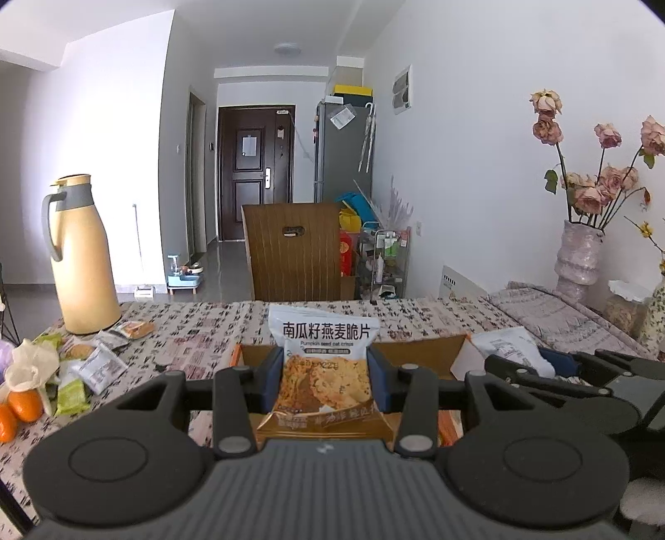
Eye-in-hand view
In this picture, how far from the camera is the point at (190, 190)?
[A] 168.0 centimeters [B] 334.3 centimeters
B
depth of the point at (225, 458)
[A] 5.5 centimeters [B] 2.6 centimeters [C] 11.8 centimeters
A
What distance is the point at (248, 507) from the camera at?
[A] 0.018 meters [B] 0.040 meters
B
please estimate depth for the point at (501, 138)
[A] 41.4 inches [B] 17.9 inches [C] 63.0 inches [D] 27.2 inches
A
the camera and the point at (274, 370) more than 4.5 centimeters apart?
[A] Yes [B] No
A
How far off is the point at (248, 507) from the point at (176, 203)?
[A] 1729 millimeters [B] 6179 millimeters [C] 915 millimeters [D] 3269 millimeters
D
